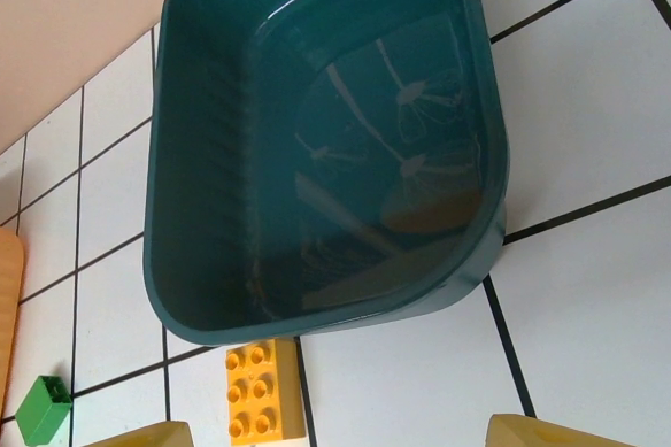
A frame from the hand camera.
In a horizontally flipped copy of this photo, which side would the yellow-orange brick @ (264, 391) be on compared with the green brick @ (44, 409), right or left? left
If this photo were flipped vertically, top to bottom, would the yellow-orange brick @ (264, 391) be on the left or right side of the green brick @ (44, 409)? right
